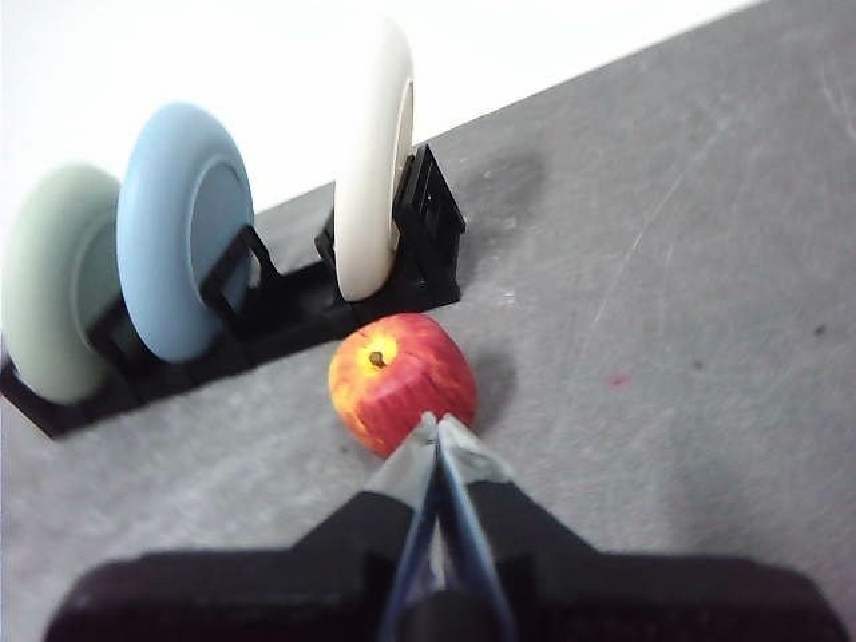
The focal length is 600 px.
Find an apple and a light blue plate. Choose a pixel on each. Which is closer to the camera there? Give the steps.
Apple: pixel (399, 368), depth ≈ 28.0 cm
Light blue plate: pixel (185, 201), depth ≈ 40.7 cm
Depths: 28.0 < 40.7
Closer: apple
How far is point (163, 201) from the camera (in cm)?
38.9
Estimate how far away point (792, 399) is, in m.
0.247
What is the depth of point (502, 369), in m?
0.344
